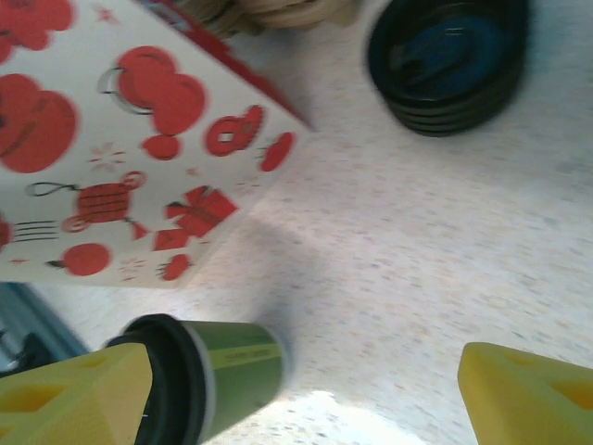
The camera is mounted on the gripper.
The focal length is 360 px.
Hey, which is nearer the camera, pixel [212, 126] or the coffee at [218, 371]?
The coffee at [218, 371].
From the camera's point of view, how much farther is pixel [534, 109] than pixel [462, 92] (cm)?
Roughly 2.9 cm.
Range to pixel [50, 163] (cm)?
Roughly 21.4 cm.
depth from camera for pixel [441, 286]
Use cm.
Roughly 23.5 cm.
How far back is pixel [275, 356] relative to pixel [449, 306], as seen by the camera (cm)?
Roughly 4.4 cm.
